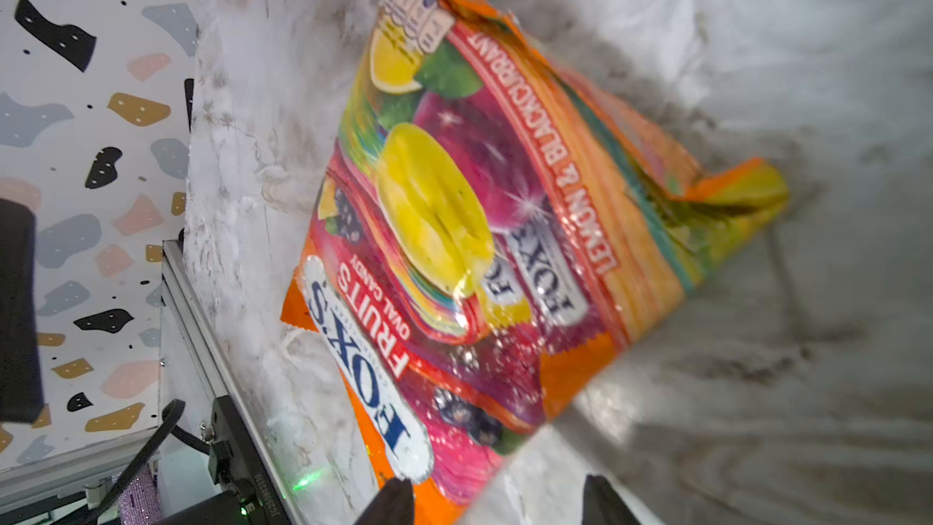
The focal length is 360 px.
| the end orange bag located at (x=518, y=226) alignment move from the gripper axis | 0.00 m to the right, then 0.06 m up |
